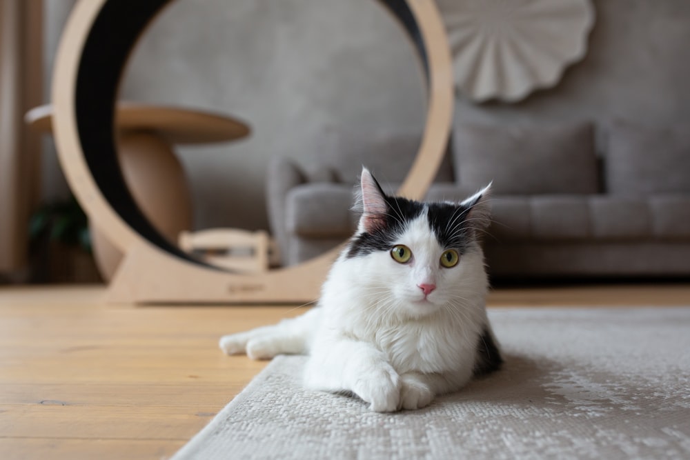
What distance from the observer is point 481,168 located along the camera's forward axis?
3539 mm

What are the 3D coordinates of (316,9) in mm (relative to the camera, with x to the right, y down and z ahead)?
(-209, -1609, 4047)

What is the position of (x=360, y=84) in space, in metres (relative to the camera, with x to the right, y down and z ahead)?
(0.11, -1.06, 4.05)

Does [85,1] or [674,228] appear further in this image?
[674,228]

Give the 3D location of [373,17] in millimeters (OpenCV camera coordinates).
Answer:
(208, -1547, 4043)

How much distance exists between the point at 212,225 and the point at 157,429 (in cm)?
336

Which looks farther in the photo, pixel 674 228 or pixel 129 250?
pixel 674 228

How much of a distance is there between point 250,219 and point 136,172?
1.11m

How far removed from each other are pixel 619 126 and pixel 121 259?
10.5 ft

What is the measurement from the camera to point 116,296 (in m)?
2.04

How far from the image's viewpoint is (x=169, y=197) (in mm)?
3094

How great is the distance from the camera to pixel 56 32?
389 cm

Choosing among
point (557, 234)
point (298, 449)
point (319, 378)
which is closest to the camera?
point (298, 449)

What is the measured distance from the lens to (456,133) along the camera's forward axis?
3723 mm

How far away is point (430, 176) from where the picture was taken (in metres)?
1.90

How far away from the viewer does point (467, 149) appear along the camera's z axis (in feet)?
11.9

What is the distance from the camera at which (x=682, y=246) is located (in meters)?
2.97

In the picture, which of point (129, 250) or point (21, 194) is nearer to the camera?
point (129, 250)

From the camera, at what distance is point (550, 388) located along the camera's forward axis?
2.93 feet

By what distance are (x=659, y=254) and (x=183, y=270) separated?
2.46 meters

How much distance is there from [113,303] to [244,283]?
0.51 metres

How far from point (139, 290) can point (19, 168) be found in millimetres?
1743

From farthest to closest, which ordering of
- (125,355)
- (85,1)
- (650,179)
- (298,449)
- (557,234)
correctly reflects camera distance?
(650,179)
(557,234)
(85,1)
(125,355)
(298,449)
